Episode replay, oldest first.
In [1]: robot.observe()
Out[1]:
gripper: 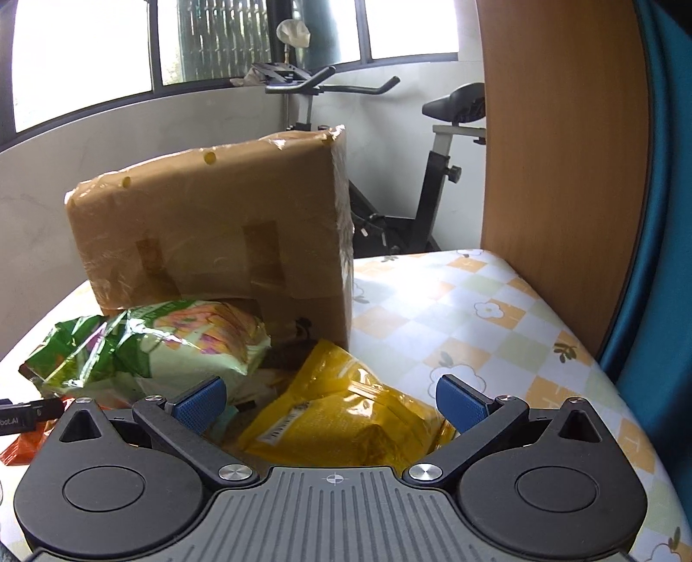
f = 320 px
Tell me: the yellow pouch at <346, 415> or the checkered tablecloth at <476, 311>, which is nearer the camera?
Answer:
yellow pouch
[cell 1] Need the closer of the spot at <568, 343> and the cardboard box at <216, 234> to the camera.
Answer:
cardboard box at <216, 234>
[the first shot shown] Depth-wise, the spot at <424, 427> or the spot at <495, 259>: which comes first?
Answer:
spot at <424, 427>
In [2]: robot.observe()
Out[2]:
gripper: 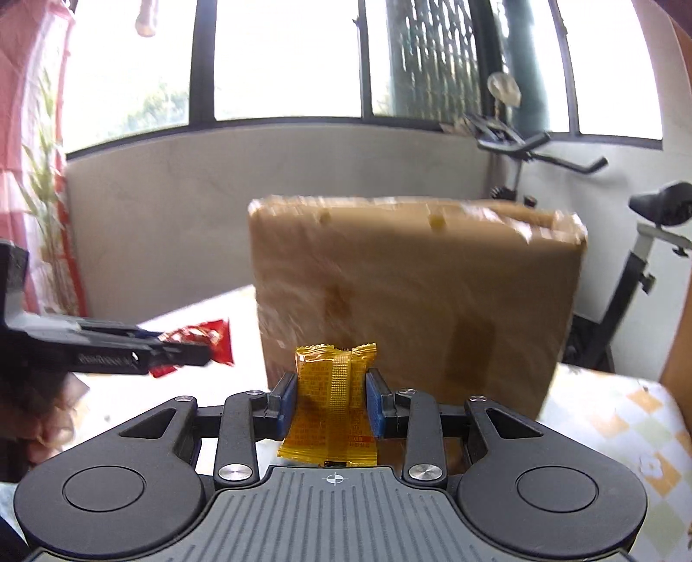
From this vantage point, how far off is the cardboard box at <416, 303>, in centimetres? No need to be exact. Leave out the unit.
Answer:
22
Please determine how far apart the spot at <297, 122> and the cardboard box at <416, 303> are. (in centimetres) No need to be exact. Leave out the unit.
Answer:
131
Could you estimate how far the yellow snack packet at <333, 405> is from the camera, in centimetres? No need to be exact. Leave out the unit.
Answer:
13
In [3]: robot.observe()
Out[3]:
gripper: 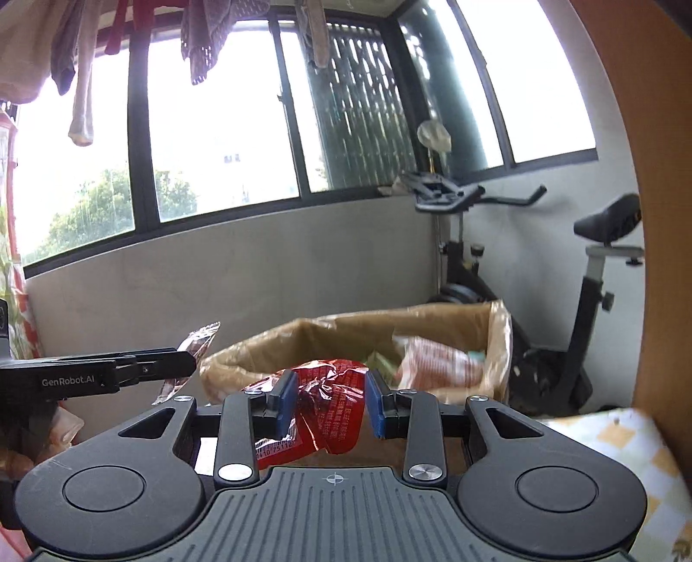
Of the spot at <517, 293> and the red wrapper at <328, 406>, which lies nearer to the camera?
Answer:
red wrapper at <328, 406>
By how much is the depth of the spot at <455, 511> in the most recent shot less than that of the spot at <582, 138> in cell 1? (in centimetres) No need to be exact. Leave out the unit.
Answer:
31
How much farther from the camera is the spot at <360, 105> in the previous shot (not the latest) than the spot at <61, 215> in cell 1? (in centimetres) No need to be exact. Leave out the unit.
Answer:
42
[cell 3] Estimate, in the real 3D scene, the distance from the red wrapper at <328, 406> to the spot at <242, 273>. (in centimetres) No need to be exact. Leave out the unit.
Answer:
119
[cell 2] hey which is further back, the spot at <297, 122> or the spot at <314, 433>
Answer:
spot at <297, 122>
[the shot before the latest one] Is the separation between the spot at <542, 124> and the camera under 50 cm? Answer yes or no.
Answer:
No.
